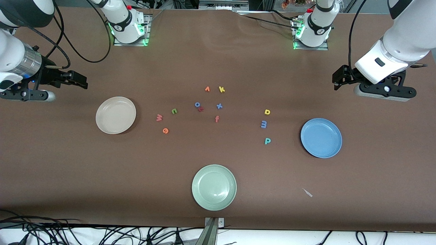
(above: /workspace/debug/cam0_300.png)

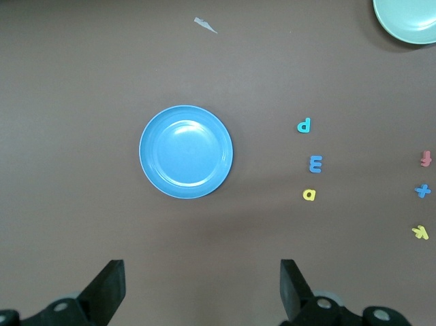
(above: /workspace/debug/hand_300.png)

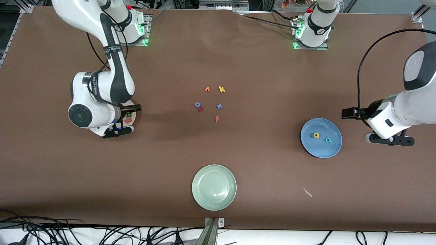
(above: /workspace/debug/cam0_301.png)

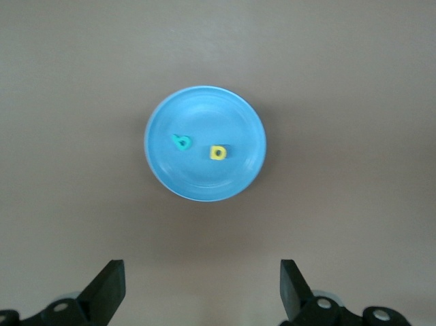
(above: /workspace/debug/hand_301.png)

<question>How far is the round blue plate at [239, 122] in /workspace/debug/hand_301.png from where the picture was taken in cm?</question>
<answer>around 44.3 cm</answer>
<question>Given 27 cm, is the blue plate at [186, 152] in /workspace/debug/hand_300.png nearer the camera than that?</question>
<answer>nope</answer>
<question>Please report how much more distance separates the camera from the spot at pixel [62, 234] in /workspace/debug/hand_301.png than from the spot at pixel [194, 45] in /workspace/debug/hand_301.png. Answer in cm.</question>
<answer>around 10.2 cm</answer>
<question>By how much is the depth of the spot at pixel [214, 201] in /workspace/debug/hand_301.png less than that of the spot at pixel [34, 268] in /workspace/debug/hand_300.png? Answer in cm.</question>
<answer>13.7 cm</answer>
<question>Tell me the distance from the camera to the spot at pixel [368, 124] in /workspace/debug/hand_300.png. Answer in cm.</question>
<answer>around 55.0 cm</answer>
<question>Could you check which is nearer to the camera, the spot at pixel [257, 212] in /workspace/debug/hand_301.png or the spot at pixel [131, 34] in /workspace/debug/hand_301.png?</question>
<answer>the spot at pixel [131, 34] in /workspace/debug/hand_301.png</answer>
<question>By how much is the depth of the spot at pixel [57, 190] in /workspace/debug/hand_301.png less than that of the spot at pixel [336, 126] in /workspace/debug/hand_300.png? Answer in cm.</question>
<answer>7.3 cm</answer>
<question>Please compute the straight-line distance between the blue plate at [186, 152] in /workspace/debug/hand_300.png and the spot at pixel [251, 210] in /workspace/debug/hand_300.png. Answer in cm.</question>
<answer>around 19.3 cm</answer>
